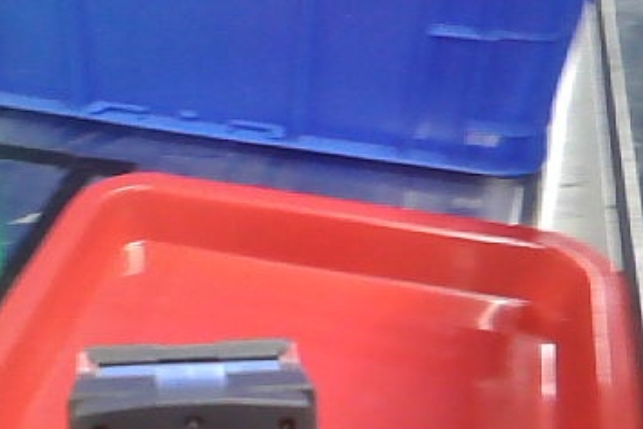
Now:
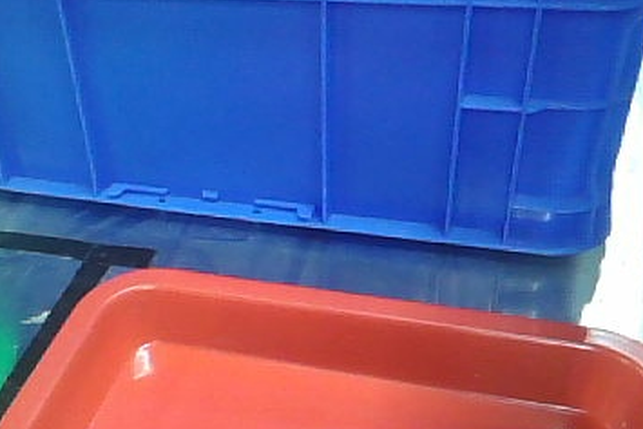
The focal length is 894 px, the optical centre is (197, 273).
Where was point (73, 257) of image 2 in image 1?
[57, 167]
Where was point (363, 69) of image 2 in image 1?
out of view
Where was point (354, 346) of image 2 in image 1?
[328, 245]
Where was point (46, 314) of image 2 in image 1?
[32, 215]
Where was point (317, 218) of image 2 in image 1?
[289, 138]
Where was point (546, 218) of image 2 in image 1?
[495, 141]
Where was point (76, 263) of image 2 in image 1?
[61, 172]
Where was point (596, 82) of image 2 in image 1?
[549, 16]
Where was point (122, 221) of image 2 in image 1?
[101, 137]
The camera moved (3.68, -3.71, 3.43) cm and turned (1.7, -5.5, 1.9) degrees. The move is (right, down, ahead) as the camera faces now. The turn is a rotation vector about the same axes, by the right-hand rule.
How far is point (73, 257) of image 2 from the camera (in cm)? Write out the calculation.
Match in image 1: (57, 167)
Lens distortion: small
With the camera's turn undone = (57, 167) rotated by (-1.7, 5.5, -1.9) degrees = (141, 198)
Disparity in x = 141 - 73 = 68 px
Pixels from centre = 141 - 197 = -56 px
Depth = (focal length × move right - pixels from centre × move ahead) / disparity = (894 × 3.68 - (-56) × 3.43) / 68 = (3289.92 - (-192.08)) / 68 = 3482 / 68 = 51.2 cm
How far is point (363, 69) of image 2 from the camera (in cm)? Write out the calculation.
Match in image 1: out of view, so can't triangulate
Depth by eye ≈ 42.9 cm
